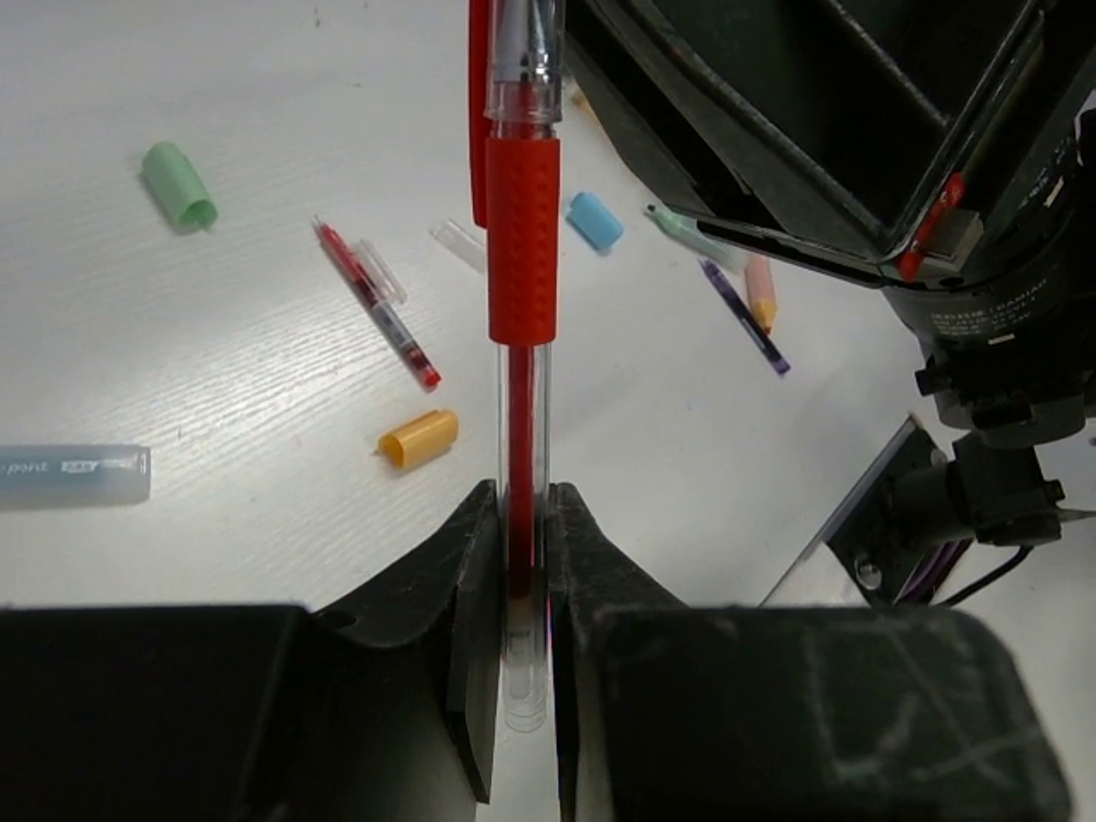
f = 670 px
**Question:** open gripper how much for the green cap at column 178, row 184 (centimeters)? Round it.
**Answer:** 3

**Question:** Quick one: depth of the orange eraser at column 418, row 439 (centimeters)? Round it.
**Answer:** 36

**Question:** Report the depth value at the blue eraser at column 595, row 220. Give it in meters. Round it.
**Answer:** 0.49

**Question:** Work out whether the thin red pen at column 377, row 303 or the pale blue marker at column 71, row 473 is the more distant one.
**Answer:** thin red pen

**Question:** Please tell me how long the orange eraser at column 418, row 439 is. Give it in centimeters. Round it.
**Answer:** 4

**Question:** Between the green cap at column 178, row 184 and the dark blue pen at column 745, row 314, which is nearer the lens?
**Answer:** green cap

